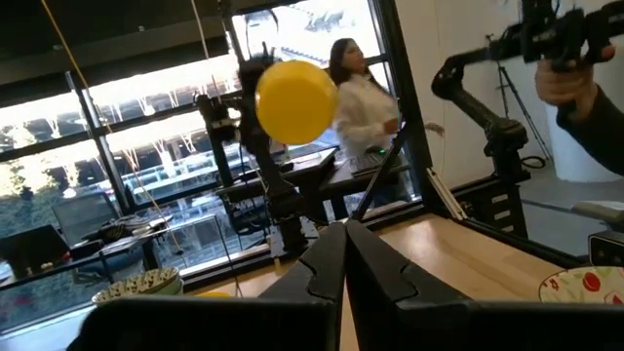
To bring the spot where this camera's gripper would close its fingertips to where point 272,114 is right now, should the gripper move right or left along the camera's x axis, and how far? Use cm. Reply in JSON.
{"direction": "left", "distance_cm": 7.5}

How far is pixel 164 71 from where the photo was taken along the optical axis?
9.983 feet

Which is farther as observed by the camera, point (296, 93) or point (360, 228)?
point (296, 93)

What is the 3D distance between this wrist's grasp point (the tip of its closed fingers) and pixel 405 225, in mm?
719

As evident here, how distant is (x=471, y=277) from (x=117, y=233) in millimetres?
2324

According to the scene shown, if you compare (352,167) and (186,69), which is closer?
(352,167)

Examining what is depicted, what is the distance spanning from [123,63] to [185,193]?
135.7 cm

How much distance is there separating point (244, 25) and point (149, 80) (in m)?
1.071

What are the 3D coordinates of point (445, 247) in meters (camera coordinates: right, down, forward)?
(0.257, 0.135, 0.620)

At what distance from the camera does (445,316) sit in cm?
3.9

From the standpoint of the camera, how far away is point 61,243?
201.1cm

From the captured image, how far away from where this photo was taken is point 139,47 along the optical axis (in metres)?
2.905

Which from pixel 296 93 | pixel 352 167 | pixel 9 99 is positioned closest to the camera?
pixel 296 93

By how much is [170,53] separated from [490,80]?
3.277 m

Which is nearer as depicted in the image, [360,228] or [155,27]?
[360,228]

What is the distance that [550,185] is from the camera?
304.8cm

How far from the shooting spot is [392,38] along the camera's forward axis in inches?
30.30

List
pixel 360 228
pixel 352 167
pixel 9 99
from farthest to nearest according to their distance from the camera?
pixel 9 99 → pixel 352 167 → pixel 360 228

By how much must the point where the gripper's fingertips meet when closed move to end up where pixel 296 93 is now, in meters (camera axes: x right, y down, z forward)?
(-0.037, -0.148, 0.367)

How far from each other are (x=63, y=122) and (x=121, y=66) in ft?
2.428

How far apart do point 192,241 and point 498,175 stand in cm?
285.9

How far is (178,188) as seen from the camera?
123.21 inches

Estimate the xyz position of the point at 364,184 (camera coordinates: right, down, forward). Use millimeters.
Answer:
(185, 23, 1188)

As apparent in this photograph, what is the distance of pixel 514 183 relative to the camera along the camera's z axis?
0.836m

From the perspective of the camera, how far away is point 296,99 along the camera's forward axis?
0.480 metres

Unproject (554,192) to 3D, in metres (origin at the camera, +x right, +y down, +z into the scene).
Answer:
(2.201, 0.128, 2.868)

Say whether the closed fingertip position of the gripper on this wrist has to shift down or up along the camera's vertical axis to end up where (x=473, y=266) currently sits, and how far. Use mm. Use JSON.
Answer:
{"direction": "down", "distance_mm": 128}
